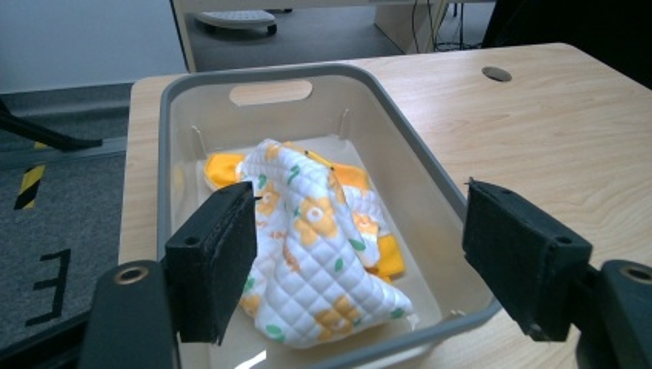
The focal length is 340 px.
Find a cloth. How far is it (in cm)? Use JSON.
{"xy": [312, 300], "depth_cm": 18.3}
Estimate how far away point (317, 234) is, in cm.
18.9
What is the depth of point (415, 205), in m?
0.278
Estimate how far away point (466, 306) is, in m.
0.227
